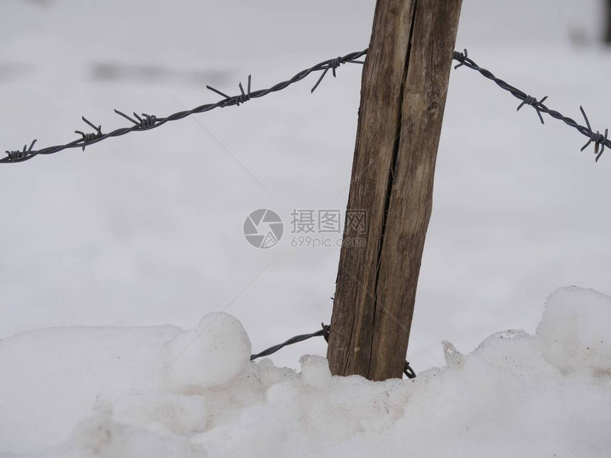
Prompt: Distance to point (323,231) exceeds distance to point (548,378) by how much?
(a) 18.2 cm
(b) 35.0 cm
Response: a

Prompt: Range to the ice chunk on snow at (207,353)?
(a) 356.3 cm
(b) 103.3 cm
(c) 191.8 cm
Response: b

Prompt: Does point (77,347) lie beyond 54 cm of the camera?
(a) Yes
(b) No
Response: a

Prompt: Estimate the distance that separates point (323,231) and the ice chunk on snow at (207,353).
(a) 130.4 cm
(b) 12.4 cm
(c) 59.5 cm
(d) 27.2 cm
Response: d

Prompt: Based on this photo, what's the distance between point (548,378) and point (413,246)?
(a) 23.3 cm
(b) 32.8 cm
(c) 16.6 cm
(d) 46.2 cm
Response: a

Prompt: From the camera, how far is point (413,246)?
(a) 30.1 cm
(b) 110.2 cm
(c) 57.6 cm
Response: b

